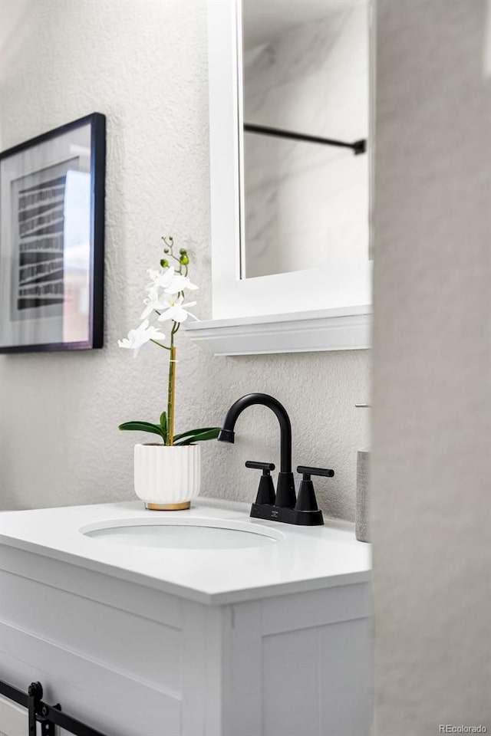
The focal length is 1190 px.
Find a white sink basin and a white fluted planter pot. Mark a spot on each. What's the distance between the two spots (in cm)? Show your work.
White sink basin: at (182, 533), depth ~ 200.4 cm
White fluted planter pot: at (167, 475), depth ~ 206.6 cm
Offset in the image plane ~ 9.7 cm
Depth offset = 206.6 - 200.4 = 6.2 cm
Straight-line distance = sqrt(offset in the image plane**2 + depth offset**2) = sqrt(9.7**2 + 6.2**2) = 11.5 cm
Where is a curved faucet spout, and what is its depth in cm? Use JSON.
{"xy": [285, 441], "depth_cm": 196.5}
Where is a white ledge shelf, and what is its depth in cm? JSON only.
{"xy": [286, 333], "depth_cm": 198.2}
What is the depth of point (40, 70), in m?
2.75
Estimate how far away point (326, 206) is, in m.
2.00
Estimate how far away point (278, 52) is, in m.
2.07
